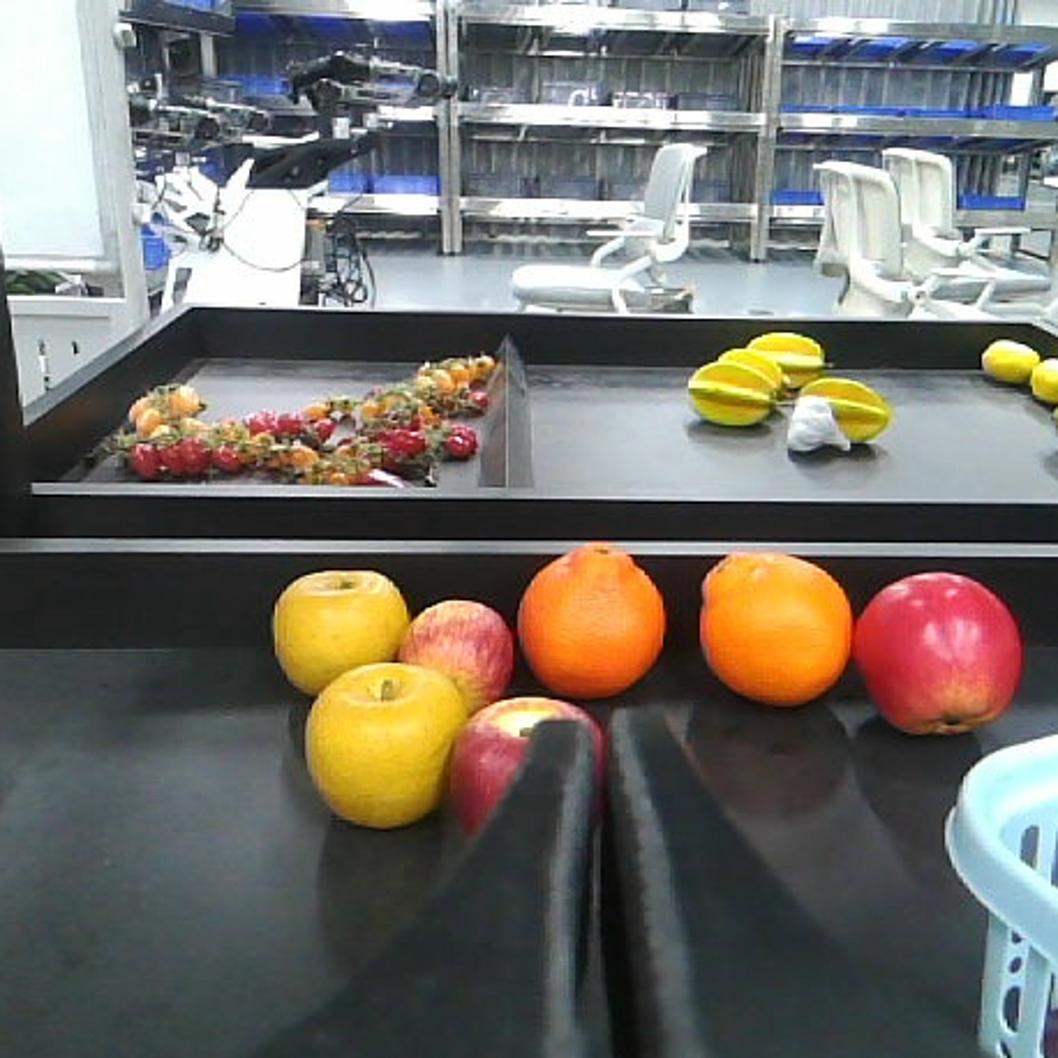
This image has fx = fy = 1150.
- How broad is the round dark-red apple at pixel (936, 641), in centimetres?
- 9.3 cm
